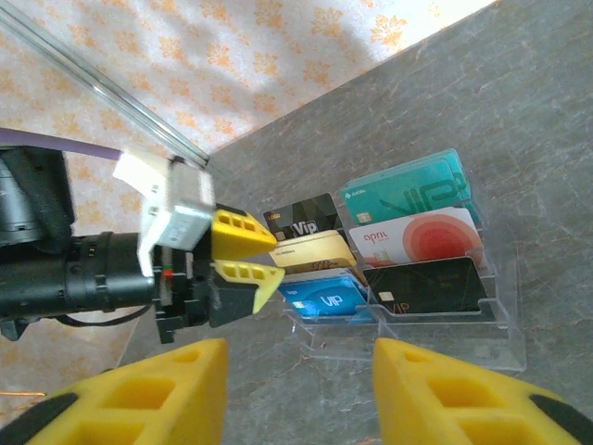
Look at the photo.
Question: Guess how far the plain black card near 426,286 is from the lens. [millimeters] Digits only.
Answer: 265

Question: Guess how far the teal card near 403,190 is from the lens. [millimeters] Digits only.
Answer: 260

Question: Guess how far pixel 133,20 is from the lens. [millimeters] Digits only.
Answer: 647

Question: Guess how far pixel 523,141 is from the lens. [millimeters] Digits only.
Answer: 336

Question: Guess how far pixel 523,122 is from the lens. [millimeters] Digits only.
Answer: 346

